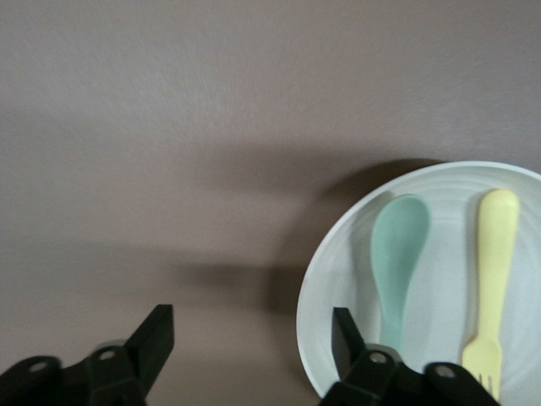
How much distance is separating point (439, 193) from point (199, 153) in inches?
6.21

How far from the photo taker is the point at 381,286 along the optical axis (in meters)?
0.215

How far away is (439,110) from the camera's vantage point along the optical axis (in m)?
0.205

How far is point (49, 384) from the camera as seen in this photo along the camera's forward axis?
0.322ft

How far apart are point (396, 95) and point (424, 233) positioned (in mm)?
90

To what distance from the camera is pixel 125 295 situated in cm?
22.0

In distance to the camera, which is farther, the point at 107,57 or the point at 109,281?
the point at 109,281

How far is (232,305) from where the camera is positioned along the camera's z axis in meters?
0.225

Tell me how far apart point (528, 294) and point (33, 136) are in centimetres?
34.5

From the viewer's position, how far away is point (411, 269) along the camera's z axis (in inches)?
8.50

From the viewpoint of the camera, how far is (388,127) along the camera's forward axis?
0.674ft

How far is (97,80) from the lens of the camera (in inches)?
7.54

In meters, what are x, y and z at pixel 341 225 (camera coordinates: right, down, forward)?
(0.043, 0.012, 0.208)

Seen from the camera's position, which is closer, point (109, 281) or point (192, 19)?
point (192, 19)

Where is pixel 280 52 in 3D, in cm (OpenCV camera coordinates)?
(0.4, -9.1, 19.3)

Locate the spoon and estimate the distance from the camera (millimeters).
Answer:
(397, 254), 212 millimeters

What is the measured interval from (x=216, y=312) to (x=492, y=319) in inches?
7.57

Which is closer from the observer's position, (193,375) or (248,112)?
(248,112)
